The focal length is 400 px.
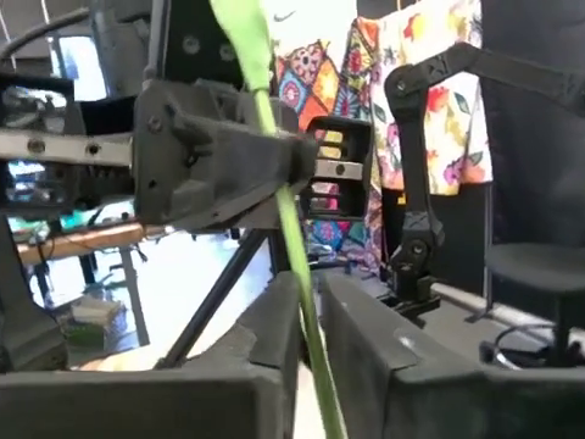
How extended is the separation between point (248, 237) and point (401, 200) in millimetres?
2129

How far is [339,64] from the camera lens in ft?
8.83

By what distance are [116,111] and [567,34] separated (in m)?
1.94

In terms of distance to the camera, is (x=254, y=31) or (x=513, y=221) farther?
(x=513, y=221)

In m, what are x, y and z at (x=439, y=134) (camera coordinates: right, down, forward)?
(0.800, -0.463, 2.198)

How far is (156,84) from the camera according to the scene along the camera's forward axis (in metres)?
0.15

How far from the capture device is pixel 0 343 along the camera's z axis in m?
0.43

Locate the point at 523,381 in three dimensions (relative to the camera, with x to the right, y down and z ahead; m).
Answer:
(0.020, 0.014, 0.035)

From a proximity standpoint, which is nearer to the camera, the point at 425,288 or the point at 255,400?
the point at 255,400

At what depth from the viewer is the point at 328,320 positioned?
0.296 feet

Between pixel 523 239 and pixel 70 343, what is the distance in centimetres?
223.2

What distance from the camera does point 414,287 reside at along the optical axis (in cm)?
68.2

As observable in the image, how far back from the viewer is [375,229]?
2764 mm

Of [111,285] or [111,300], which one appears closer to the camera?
[111,300]

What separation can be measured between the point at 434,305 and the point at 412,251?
115mm

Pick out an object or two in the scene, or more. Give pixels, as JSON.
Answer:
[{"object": "green stem", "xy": [294, 255]}]

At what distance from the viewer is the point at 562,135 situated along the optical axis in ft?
5.46

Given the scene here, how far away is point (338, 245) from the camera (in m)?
3.19
